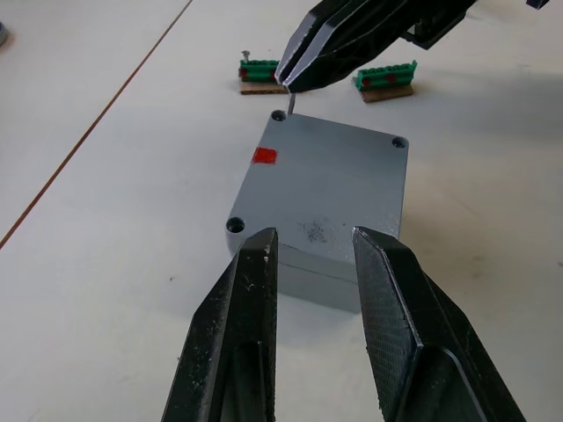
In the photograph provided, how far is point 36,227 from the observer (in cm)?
19.9

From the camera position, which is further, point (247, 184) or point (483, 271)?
point (483, 271)

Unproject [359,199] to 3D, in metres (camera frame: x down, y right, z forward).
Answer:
(-0.005, 0.035, 0.154)

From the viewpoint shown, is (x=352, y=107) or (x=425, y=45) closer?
(x=425, y=45)

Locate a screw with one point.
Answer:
(288, 102)

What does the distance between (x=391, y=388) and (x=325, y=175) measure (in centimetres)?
10.5

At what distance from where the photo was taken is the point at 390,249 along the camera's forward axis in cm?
7.6

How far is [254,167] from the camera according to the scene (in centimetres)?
16.1

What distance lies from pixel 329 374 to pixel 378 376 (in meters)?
0.090

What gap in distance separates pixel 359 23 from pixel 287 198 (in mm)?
81

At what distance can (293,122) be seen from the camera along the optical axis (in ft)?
0.572

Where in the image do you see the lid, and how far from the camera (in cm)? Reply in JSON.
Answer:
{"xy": [325, 185], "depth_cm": 15.7}

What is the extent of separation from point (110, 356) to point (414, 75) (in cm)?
29.5

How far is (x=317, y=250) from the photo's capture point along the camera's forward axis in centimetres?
13.9

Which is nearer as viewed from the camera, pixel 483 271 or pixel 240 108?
pixel 483 271

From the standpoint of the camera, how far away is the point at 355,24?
0.146 m

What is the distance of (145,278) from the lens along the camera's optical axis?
185 millimetres

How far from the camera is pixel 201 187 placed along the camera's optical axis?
218 mm

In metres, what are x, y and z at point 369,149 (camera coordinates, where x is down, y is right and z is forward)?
(-0.030, 0.043, 0.168)
